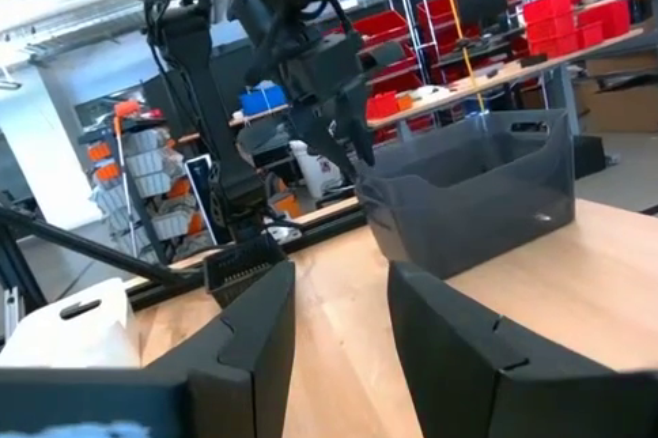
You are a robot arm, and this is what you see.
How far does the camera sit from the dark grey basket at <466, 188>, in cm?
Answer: 42 cm
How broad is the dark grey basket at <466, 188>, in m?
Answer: 0.21 m
